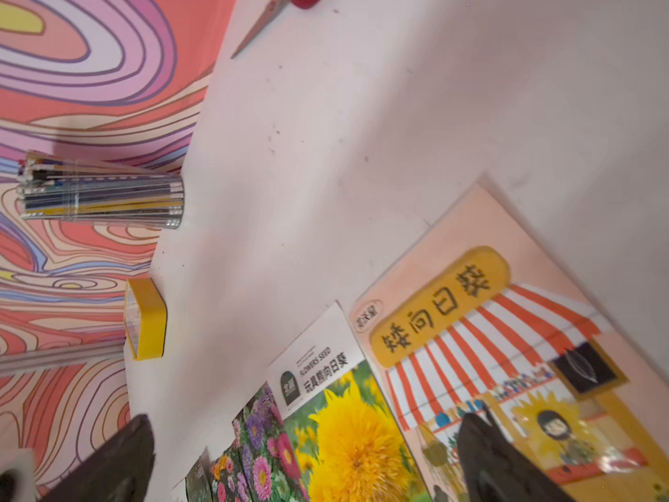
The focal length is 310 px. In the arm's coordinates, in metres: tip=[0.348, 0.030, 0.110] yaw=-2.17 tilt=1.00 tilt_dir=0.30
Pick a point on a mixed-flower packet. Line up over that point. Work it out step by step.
Mixed-flower packet: pixel (262, 442)
Where the gripper would land: (465, 372)
Error right in the picture ≈ -0.202 m
Error up in the picture ≈ -0.105 m
Picture right, in the arm's axes = (cos(yaw), sin(yaw)) = (cos(-2.17), sin(-2.17)) = (-0.564, -0.826)
Picture up, in the arm's axes = (-sin(yaw), cos(yaw)) = (0.826, -0.564)
Move = error right * picture right + error up * picture up = -0.202 * (-0.564, -0.826) + (-0.105) * (0.826, -0.564) = (0.027, 0.226) m
New position = tip + move = (0.348, 0.030) + (0.027, 0.226) = (0.375, 0.256) m
Length of the move = sqrt(0.027^2 + 0.226^2) = 0.228 m
Lined up before the move (within 0.02 m)? 0.228 >= 0.02, so no
